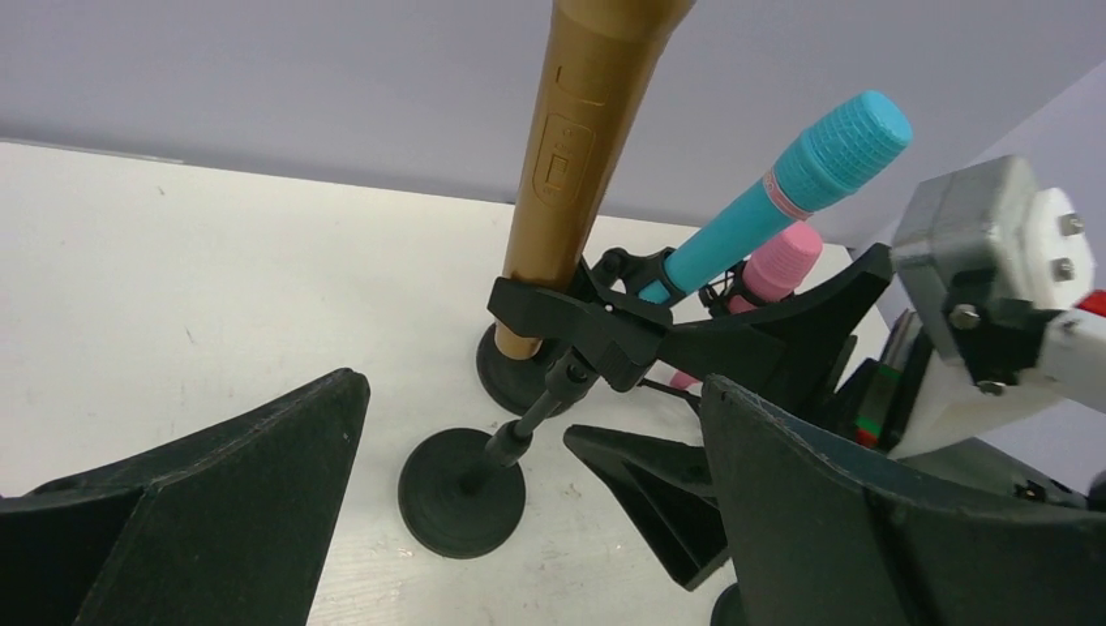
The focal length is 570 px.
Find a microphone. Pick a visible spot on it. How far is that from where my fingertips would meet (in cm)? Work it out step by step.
Where the fingertips would meet: at (530, 384), depth: about 14.9 cm
Microphone: at (843, 150), depth: about 29.0 cm
Ahead = object depth - fingertip depth = 29.0 - 14.9 = 14.1 cm
Right of the fingertips: about 15.7 cm
Down from the fingertips: about -10.5 cm
Distance = sqrt(ahead^2 + right^2 + down^2) = sqrt(14.1^2 + 15.7^2 + (-10.5)^2) = 23.6 cm
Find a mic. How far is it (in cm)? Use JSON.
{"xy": [608, 33], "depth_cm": 15.6}
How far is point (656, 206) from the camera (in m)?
0.767
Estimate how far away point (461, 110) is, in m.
0.576
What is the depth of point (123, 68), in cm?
47.1
